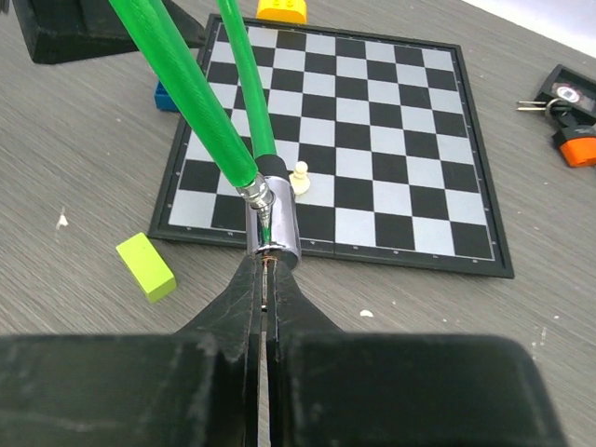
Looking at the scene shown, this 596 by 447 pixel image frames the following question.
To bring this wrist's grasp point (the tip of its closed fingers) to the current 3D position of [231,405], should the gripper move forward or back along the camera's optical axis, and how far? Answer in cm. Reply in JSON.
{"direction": "back", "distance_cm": 9.7}

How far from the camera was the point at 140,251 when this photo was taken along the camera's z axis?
31.7 centimetres

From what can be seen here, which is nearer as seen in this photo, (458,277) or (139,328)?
(139,328)

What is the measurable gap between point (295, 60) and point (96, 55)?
1.038ft

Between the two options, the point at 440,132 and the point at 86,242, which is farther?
the point at 440,132

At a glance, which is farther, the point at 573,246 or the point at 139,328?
the point at 573,246

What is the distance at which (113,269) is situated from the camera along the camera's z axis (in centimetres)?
33.1

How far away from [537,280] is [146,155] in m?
0.391

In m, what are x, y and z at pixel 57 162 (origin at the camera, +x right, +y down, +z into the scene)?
(-0.235, -0.060, 0.377)

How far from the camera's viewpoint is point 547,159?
1.512 ft

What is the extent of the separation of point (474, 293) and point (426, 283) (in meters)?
0.043

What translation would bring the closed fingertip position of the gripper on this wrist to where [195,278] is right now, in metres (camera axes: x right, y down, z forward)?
(-0.076, 0.030, 0.188)

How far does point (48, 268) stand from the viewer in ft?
1.064

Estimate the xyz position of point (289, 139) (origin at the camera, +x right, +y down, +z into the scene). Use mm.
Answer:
(-9, -84, 400)

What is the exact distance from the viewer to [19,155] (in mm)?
376

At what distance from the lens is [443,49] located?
0.508 m

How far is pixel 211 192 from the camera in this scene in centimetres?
35.8

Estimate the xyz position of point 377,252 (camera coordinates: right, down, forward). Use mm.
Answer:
(68, 25, 350)

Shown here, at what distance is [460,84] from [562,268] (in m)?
0.230

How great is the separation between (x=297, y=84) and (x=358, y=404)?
44.4 centimetres

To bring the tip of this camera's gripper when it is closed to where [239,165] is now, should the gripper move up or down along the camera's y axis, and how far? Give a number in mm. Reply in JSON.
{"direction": "up", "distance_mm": 37}

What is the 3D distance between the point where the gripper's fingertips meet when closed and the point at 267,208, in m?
0.027

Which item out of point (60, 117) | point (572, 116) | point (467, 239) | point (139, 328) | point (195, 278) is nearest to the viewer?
point (139, 328)

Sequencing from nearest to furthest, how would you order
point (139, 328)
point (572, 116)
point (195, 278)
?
1. point (139, 328)
2. point (195, 278)
3. point (572, 116)

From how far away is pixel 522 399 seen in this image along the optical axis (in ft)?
0.107

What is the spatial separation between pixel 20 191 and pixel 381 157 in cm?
34.5

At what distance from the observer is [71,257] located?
0.331 m
